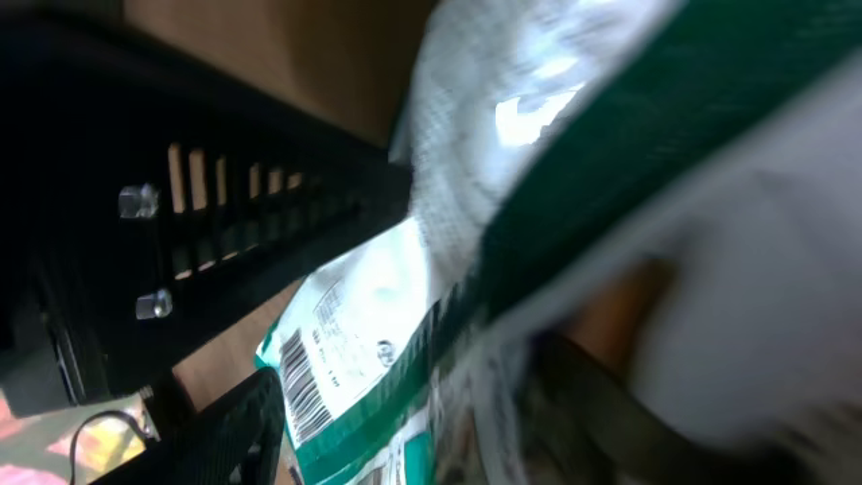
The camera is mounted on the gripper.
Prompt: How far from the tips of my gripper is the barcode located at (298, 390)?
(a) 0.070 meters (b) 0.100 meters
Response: (b)

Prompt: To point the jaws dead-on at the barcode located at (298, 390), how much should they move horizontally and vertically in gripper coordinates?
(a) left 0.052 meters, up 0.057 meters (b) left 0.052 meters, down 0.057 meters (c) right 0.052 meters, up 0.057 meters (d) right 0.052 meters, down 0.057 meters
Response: (b)

